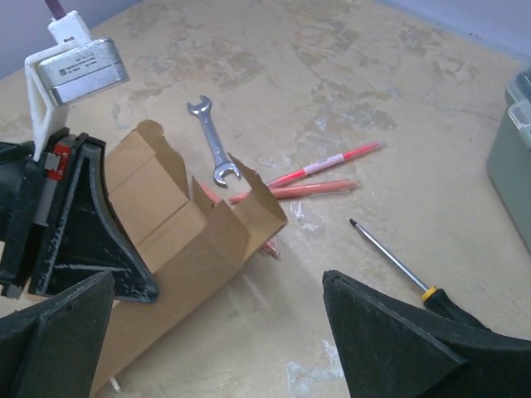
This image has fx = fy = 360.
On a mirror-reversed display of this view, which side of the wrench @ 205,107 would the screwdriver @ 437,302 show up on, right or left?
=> left
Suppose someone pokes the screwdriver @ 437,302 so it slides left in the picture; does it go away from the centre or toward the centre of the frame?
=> toward the centre
